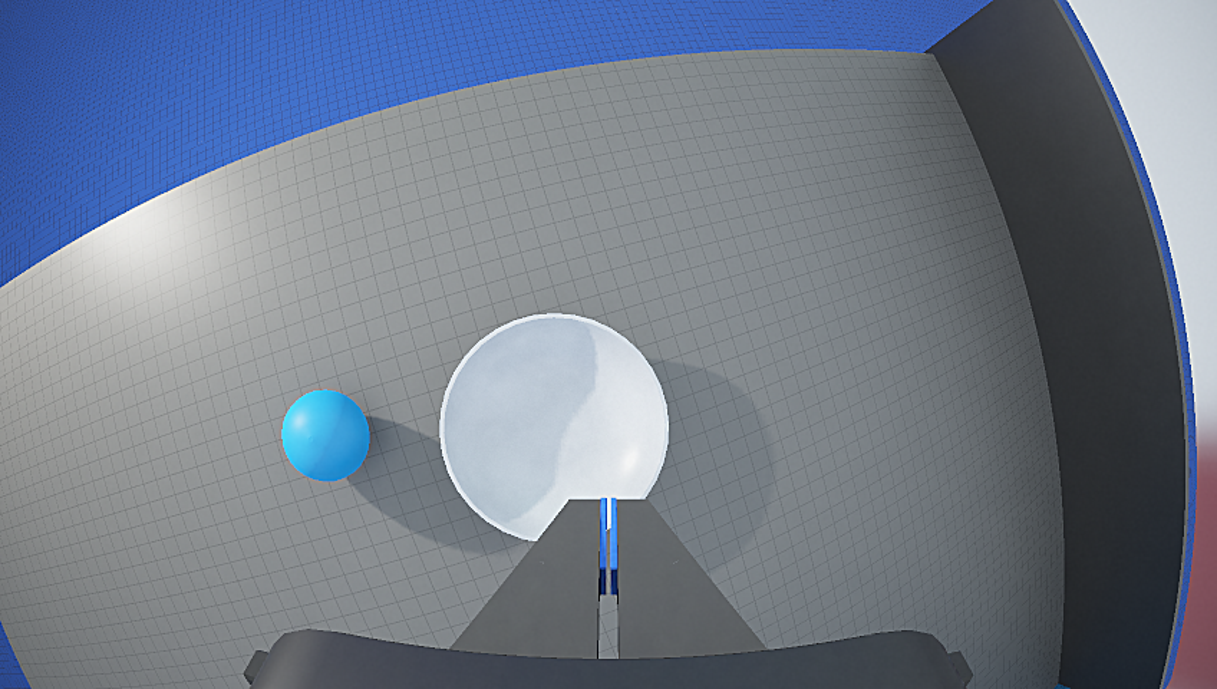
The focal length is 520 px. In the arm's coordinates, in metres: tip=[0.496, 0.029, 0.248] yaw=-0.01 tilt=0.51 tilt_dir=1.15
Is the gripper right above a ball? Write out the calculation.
Ball: at (326, 435)
Spot straight below the gripper: (524, 429)
Gap right in the image ≈ -0.139 m
Gap up in the image ≈ -0.003 m
Image right, in the arm's axes = (cos(yaw), sin(yaw)) = (cos(-0.01), sin(-0.01)) = (1.000, -0.010)
Image up, in the arm's axes = (-sin(yaw), cos(yaw)) = (0.010, 1.000)
Move = gap right * image right + gap up * image up = -0.139 * (1.000, -0.010) + (-0.003) * (0.010, 1.000) = (-0.139, -0.002) m
Target = tip + move = (0.496, 0.029) + (-0.139, -0.002) = (0.357, 0.027) m
Length of the move = sqrt((-0.139)^2 + (-0.002)^2) = 0.139 m
Lined up (within 0.02 m)? 0.139 >= 0.02, so no
